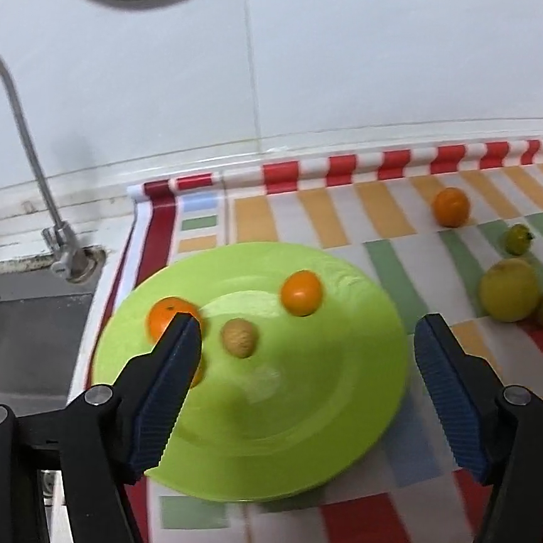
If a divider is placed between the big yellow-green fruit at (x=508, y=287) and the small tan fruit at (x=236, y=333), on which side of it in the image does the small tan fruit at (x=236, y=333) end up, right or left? Left.
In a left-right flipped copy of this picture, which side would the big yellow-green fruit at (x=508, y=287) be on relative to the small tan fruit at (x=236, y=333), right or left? Left.
